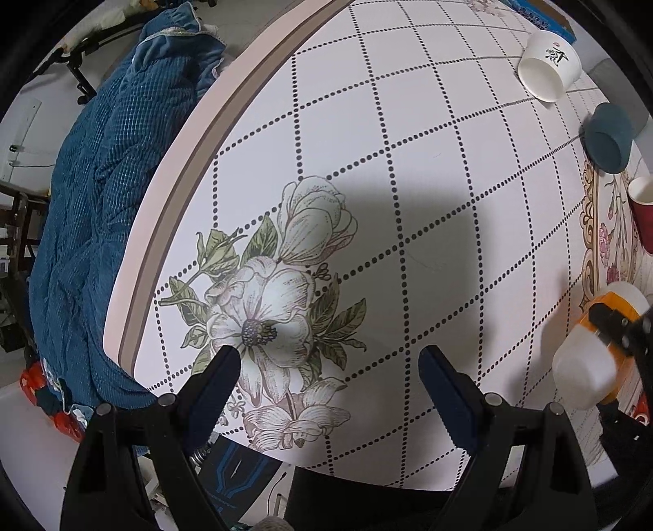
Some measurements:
Pixel 389,390 — depth (m)? 0.152 m
Estimate the true distance between pixel 398,187 and the table located at 408,163. In m, please. 0.019 m
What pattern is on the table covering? It has large flowers with green leaves and a grid of dark dotted lines on white.
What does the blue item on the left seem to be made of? It seems to be made of soft, textured fabric.
What's the depth of the table located at 408,163 in this frame (m)? 0.145 m
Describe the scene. A wide-angle view looks down at a table with a white, flower-printed covering, with dark gripper fingers reaching in from the bottom. Several cups and an orange and white bottle-like container stand along the right side. Blue fabric is draped at the left, beyond the table's edge.
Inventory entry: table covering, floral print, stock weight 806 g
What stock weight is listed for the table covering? 806 g
